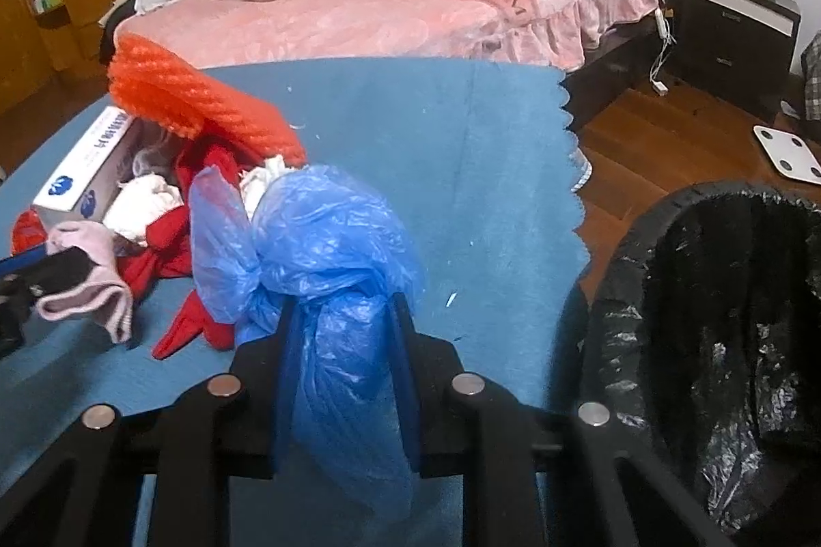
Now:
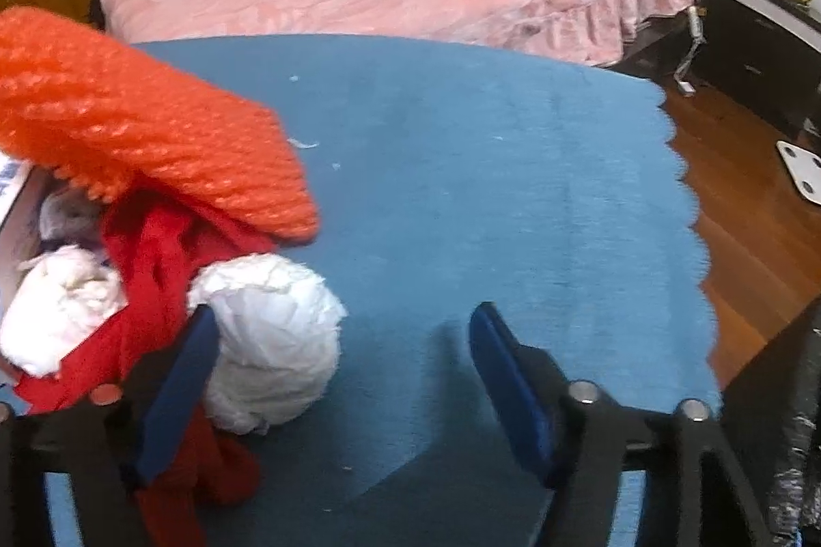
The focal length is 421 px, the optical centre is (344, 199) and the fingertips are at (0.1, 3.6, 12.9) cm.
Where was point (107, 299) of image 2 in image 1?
[175, 198]
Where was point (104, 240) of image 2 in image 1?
[176, 169]
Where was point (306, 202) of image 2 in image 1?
[298, 146]
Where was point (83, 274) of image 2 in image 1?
[161, 186]
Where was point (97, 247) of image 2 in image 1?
[168, 177]
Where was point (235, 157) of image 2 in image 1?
[260, 118]
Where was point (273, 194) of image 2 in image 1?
[280, 137]
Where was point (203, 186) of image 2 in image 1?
[243, 128]
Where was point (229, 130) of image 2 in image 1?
[254, 108]
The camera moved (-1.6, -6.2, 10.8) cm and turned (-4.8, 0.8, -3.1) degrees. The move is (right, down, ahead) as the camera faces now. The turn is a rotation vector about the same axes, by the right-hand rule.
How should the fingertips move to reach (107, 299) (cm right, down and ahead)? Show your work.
Same point in image 1: (175, 198)
Lens distortion: too large to triangulate
Depth by eye ≈ 12.9 cm
Right of the camera ≈ -8.4 cm
Down from the camera ≈ 3.5 cm
Offset = (right, down, depth) − fingertips = (-8.4, 3.5, 12.9) − (0.1, 3.6, 12.9) = (-8.5, -0.1, 0.0) cm
If I closed now, would that point be between the fingertips? no
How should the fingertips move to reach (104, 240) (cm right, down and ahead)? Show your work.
Same point in image 1: (176, 169)
Lens distortion: too large to triangulate
Depth by eye ≈ 13.9 cm
Right of the camera ≈ -9.0 cm
Down from the camera ≈ 1.5 cm
Offset = (right, down, depth) − fingertips = (-9.0, 1.5, 13.9) − (0.1, 3.6, 12.9) = (-9.1, -2.1, 1.0) cm
If I closed now, would that point be between the fingertips? no
